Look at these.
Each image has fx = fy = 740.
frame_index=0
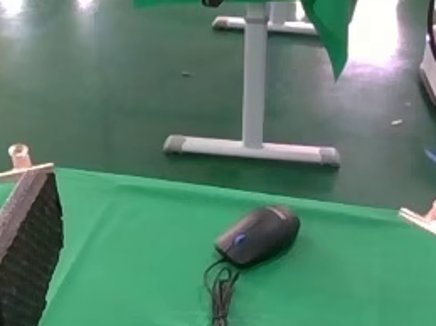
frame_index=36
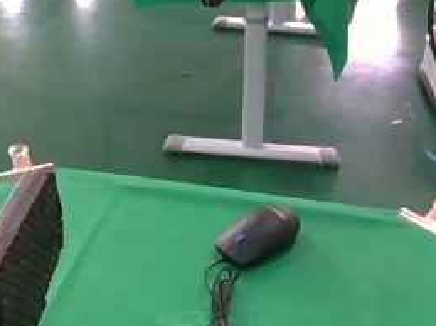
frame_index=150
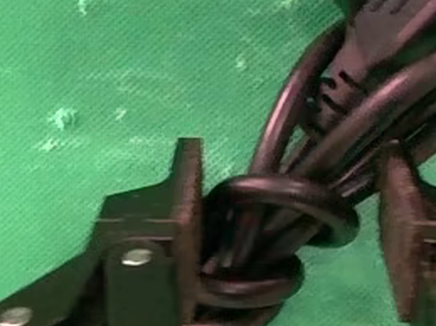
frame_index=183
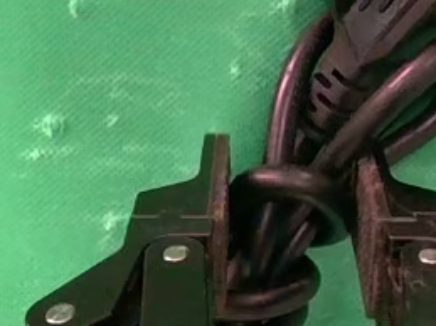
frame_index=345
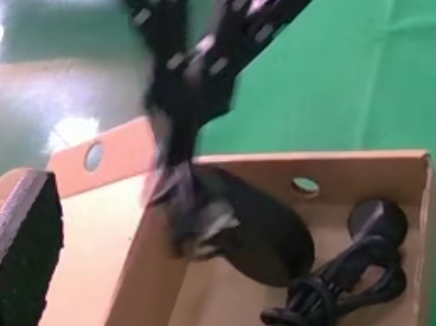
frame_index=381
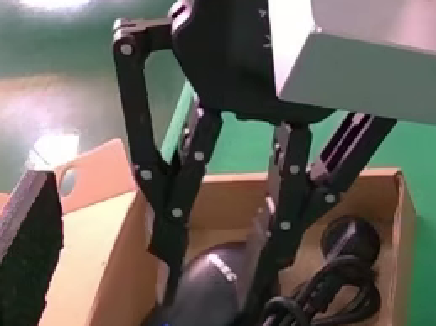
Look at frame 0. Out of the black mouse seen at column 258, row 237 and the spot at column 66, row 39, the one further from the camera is the spot at column 66, row 39.
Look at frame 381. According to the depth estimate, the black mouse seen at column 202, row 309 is 0.44 meters from the camera.
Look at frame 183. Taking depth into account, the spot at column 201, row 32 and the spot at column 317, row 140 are 0.04 meters apart.
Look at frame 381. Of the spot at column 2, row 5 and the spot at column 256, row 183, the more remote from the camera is the spot at column 2, row 5.
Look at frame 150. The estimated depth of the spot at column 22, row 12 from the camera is 0.21 meters.
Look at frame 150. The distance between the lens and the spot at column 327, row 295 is 0.21 meters.
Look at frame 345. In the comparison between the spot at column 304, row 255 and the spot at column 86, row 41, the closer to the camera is the spot at column 304, row 255.
